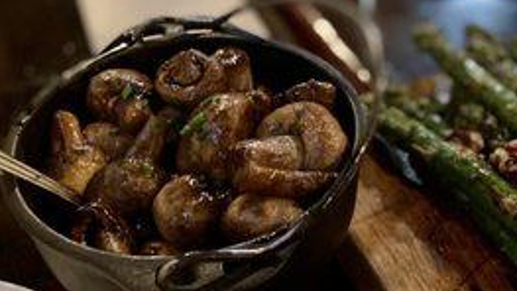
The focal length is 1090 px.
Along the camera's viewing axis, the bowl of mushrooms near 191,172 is 36.6 centimetres out.
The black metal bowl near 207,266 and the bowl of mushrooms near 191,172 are 4.9 centimetres apart.
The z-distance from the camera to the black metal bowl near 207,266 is 32.8 centimetres.
